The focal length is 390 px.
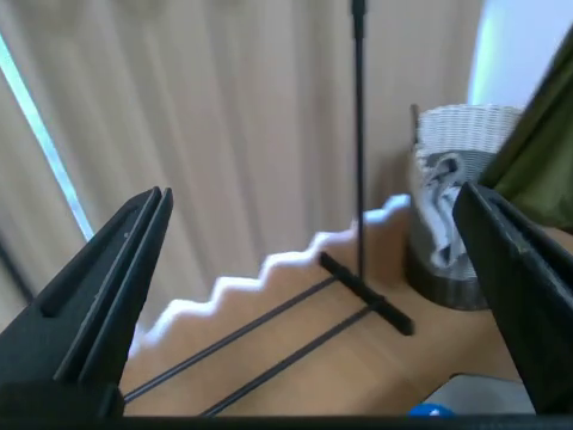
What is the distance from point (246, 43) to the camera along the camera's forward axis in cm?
92.2

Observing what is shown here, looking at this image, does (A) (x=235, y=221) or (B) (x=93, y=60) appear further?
(A) (x=235, y=221)

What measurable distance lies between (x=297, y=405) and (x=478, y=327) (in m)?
0.525

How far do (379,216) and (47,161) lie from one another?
1.086 m

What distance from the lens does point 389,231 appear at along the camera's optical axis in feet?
4.604

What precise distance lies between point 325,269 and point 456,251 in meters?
0.521

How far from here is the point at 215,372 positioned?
1001 millimetres

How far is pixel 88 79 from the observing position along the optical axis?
787mm

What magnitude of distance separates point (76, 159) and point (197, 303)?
0.559 meters

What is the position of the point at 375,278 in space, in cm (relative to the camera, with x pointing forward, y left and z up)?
(121.8, -27.6, -19.8)

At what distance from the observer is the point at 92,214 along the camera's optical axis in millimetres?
893

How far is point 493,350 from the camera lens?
98.6 cm

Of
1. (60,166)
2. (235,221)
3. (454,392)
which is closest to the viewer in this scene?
(454,392)

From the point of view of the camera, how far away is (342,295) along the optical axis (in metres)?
1.174

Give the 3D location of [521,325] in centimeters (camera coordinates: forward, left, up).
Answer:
(14.3, -8.6, -4.0)

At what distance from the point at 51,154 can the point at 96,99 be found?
5.73 inches

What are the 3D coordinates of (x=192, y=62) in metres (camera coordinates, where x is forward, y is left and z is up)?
(0.860, 0.209, 0.339)

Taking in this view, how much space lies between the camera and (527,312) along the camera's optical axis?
0.455 ft

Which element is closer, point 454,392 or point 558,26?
point 454,392

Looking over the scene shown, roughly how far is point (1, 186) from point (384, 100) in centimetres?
104.8

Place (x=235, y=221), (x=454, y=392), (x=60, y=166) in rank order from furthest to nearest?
(x=235, y=221)
(x=60, y=166)
(x=454, y=392)

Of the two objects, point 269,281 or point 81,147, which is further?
point 269,281

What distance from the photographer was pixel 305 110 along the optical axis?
1.075 m
